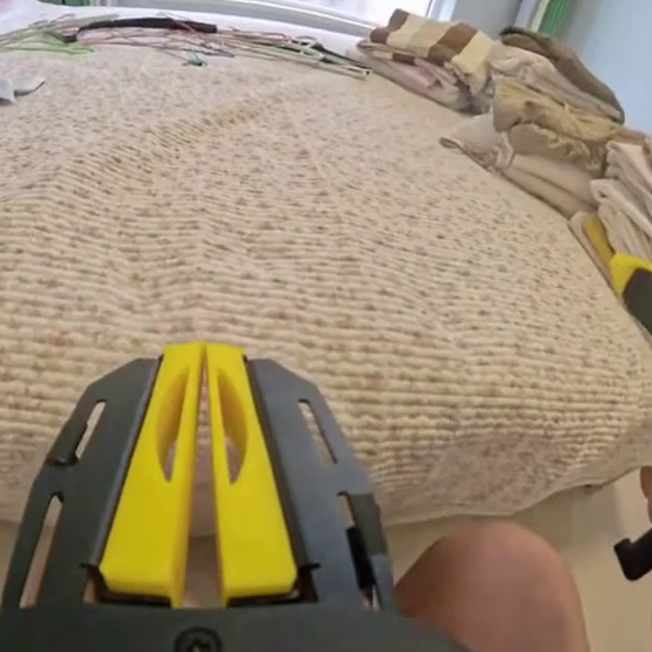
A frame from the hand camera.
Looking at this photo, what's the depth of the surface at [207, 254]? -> 301 mm
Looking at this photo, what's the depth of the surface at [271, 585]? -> 59 mm
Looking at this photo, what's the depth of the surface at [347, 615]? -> 51 mm
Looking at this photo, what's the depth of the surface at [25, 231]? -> 235 mm
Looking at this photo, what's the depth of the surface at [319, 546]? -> 66 mm
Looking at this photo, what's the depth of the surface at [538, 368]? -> 349 mm
